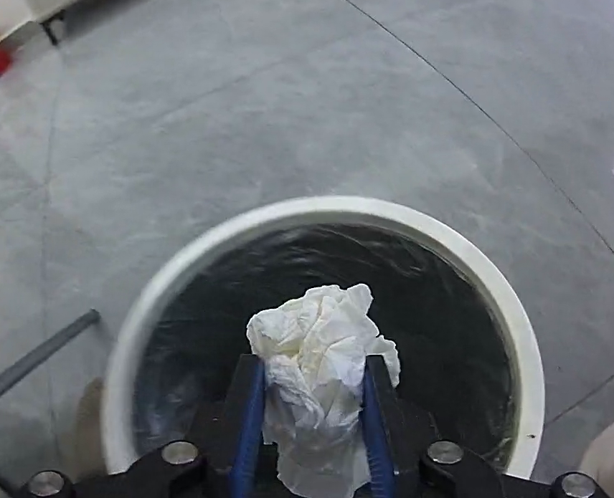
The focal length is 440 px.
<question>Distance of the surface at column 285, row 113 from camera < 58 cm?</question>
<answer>no</answer>
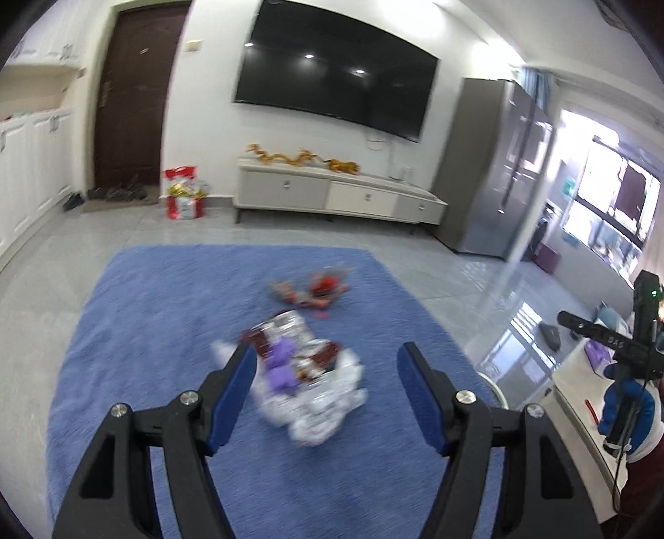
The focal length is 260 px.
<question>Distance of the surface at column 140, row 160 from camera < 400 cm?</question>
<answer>yes</answer>
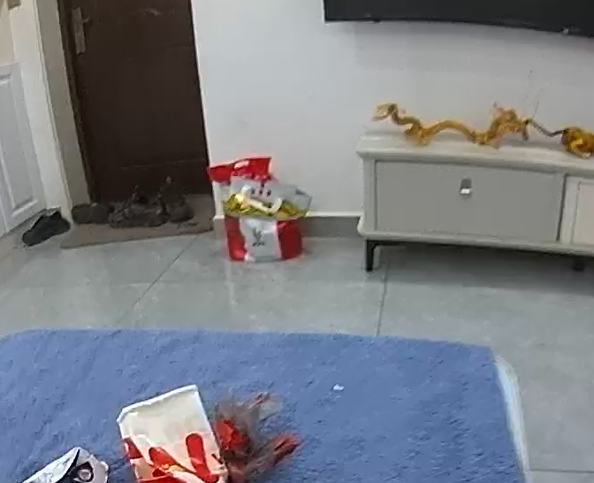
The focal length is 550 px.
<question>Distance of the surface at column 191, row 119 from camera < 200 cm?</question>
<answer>no</answer>
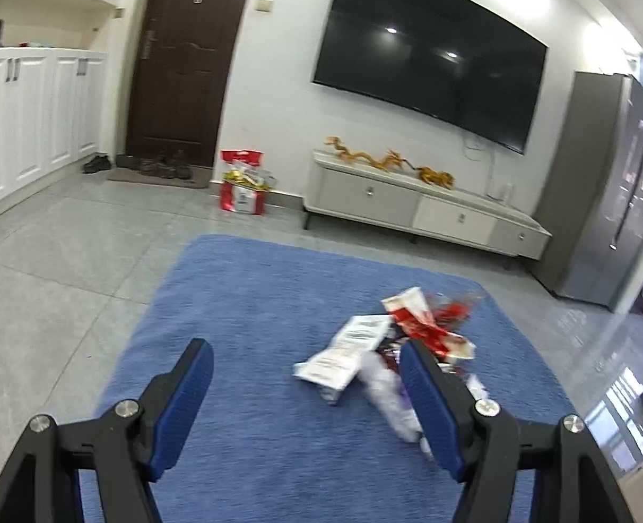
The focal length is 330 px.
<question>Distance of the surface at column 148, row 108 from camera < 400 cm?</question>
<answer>yes</answer>
